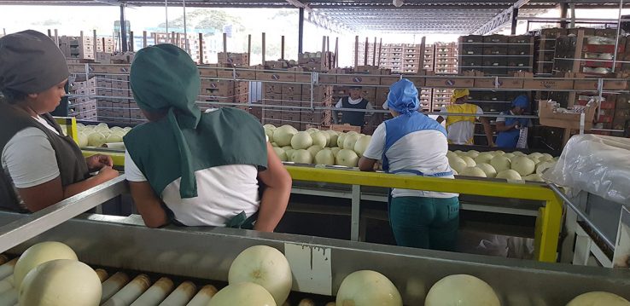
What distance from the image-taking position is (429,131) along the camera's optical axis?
2.51 meters

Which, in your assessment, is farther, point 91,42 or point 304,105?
point 91,42

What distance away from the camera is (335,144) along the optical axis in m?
3.66

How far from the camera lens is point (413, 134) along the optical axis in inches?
97.5

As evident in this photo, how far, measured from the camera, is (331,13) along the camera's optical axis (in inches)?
499

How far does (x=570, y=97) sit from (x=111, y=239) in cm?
543

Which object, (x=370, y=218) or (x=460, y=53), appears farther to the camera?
(x=460, y=53)

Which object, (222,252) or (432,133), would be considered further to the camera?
(432,133)

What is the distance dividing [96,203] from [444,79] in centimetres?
405

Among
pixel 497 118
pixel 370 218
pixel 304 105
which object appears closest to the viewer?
pixel 370 218

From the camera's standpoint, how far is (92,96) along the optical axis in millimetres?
5105

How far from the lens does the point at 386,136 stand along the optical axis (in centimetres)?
252

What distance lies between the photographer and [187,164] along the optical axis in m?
1.21

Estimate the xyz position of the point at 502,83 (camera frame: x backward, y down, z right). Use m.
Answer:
(-4.51, -0.74, 1.97)

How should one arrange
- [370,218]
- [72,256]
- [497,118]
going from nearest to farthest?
1. [72,256]
2. [370,218]
3. [497,118]

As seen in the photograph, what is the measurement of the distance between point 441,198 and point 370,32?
1890 cm

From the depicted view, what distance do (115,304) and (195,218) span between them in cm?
36

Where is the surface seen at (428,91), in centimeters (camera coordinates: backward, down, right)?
(-1321, -189, 351)

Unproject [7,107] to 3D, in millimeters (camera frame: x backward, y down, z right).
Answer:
(-1467, -155, -1052)

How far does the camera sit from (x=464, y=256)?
3.58 ft

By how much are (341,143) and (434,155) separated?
1131 mm

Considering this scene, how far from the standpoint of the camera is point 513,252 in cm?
319

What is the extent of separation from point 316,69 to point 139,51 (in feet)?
22.1
